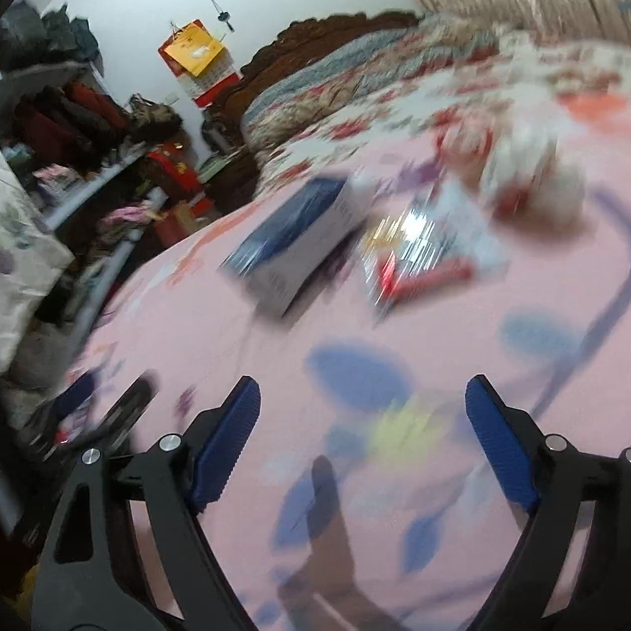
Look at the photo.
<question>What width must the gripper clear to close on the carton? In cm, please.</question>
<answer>5.5 cm</answer>
